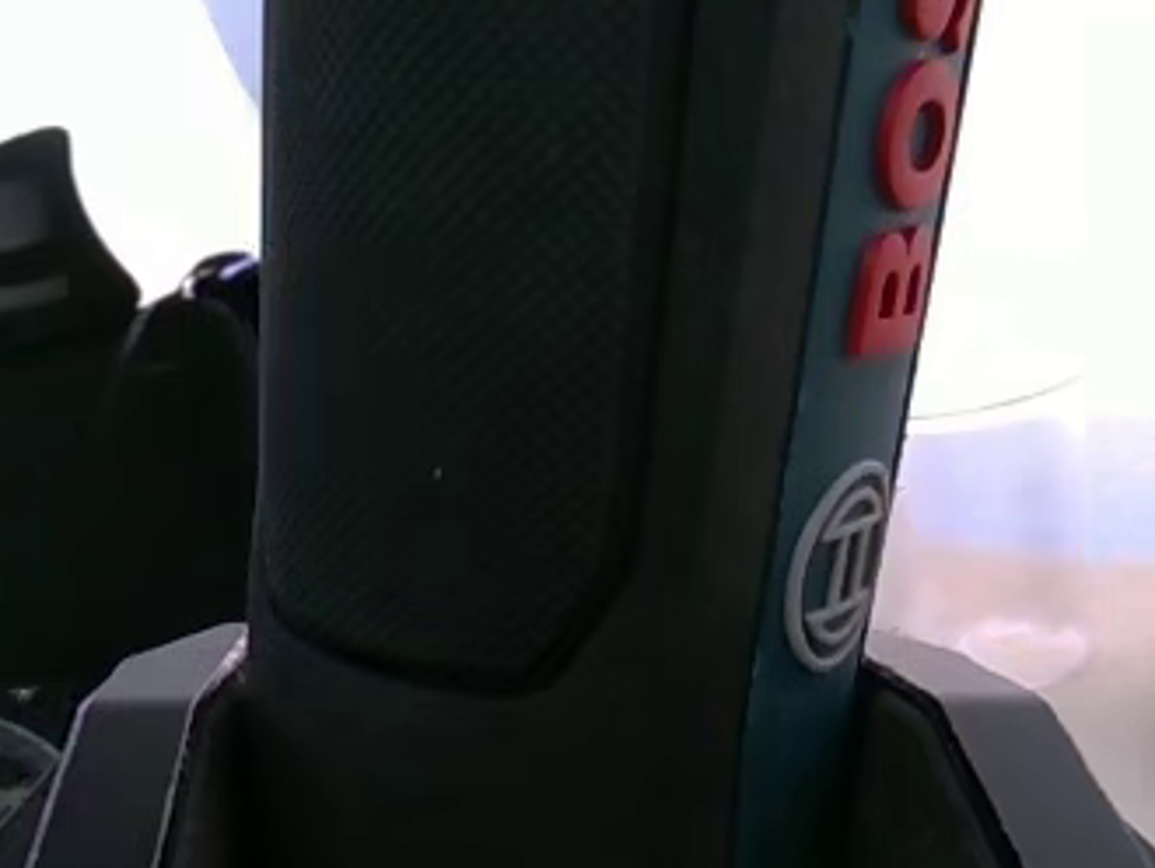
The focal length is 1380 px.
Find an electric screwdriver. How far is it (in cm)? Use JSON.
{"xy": [617, 54], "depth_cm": 6.0}
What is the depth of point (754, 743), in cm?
7.1
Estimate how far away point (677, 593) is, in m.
0.067
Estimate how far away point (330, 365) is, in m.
0.070
